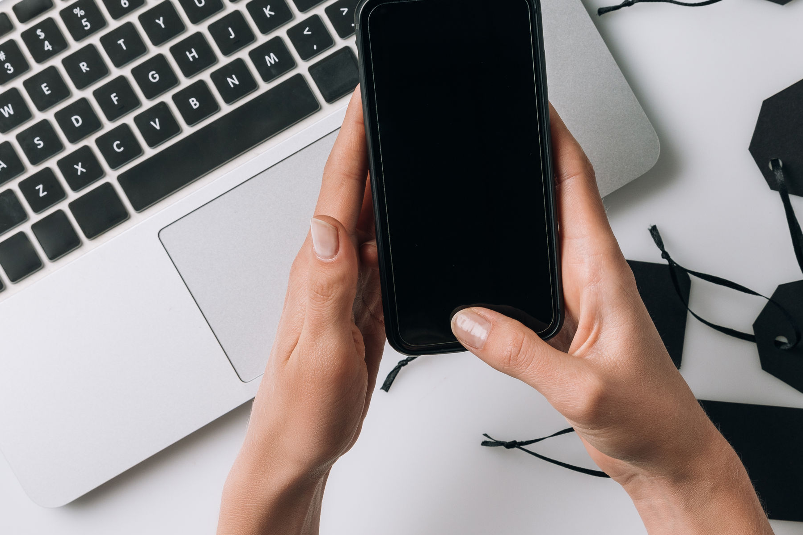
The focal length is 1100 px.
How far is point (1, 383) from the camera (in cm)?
48.2
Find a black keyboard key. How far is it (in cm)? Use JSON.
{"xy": [219, 142], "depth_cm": 47.5}
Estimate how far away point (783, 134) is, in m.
0.515
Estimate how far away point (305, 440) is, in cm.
43.5
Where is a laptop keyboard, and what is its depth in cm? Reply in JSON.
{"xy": [166, 43], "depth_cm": 47.8}
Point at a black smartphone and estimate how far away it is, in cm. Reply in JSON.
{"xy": [461, 156], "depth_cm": 41.9}
